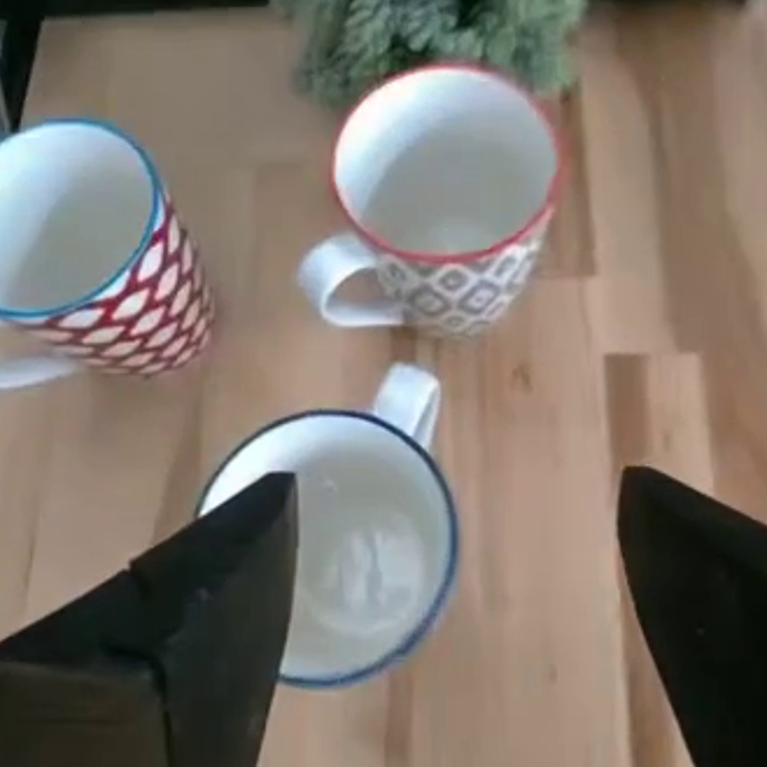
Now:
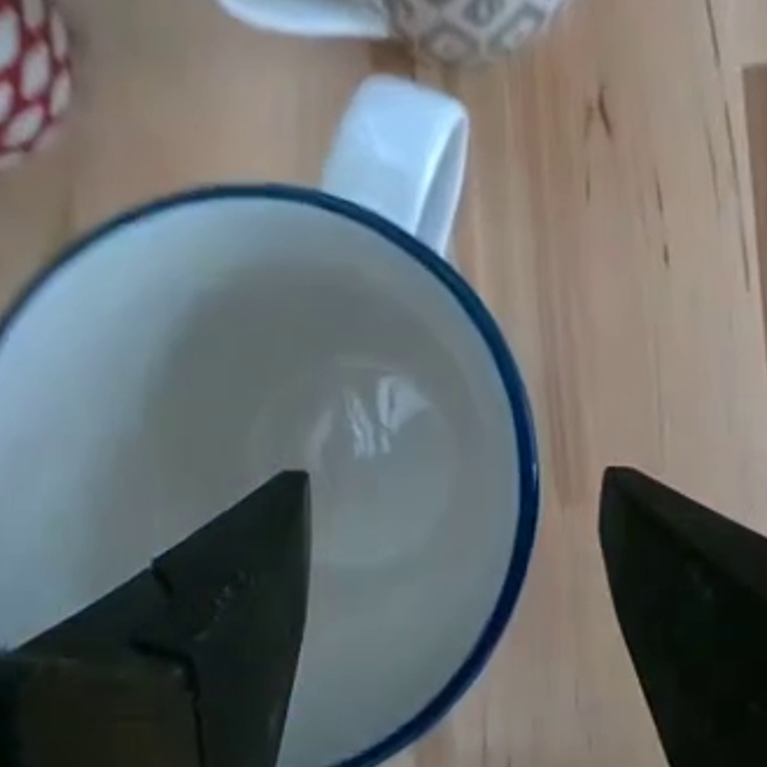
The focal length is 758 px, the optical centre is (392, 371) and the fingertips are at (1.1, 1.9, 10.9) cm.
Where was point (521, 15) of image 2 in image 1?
[475, 323]
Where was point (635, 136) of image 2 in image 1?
[542, 390]
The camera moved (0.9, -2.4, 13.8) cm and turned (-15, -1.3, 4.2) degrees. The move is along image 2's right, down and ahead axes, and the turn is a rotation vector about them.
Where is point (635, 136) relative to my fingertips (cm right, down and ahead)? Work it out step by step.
In image 1: (542, 390)
Lens distortion: small
Without the rotation = (542, 390) rotated by (15, 1.3, -4.2) degrees = (558, 176)
Shift in x = 558 − 635 = -77 px
Pixels from centre = 558 − 392 = 166 px
Depth = (focal length × move right − pixels from centre × move ahead) / shift = (758 × 0.9 − 166 × 13.8) / (-77) = (682.2 − 2290.8) / (-77) = -1608.6 / (-77) = 20.9 cm
Right of the camera = (x − centre x) × depth / focal length = (635 − 392) × 20.9 / 758 = 6.7 cm
Down from the camera = (y − centre y) × depth / focal length = (136 − 371) × 20.9 / 758 = -6.5 cm
Offset = (right, down, depth) − fingertips = (6.7, -6.5, 20.9) − (1.1, 1.9, 10.9) = (5.6, -8.4, 10.0) cm
Between the fingers? no
